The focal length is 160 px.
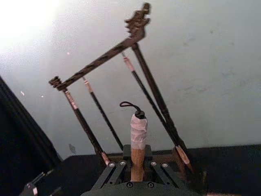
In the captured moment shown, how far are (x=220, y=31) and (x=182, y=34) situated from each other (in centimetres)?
7.4

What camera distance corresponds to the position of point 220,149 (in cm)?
42.0

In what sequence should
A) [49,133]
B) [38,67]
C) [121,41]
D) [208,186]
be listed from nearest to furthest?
[208,186] < [121,41] < [38,67] < [49,133]

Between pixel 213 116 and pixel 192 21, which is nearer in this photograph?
pixel 192 21

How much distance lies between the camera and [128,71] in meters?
0.48

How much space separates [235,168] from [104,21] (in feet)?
1.60

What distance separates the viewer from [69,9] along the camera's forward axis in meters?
0.49

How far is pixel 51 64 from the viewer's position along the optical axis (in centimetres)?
66.3

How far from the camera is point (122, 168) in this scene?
0.425ft

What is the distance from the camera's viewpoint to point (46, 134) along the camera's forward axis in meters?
1.01

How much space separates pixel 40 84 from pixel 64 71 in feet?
0.74

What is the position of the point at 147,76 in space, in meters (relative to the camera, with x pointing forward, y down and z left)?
(0.268, -0.036, -0.030)

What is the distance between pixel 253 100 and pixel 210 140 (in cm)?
15.3

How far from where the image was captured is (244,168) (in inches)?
13.26

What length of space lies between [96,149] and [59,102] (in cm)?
41.0

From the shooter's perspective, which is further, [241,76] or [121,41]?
[121,41]

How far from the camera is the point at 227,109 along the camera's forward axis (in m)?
0.39

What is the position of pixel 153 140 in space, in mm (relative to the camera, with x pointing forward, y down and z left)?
(556, 147, -82)

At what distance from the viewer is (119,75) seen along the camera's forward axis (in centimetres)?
50.8

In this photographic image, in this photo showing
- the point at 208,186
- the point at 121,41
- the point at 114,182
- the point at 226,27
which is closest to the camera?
the point at 114,182

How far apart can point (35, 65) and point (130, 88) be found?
1.651ft

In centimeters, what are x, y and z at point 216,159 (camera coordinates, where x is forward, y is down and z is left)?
(39.5, 15.2, -21.6)

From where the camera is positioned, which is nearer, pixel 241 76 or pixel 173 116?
pixel 241 76
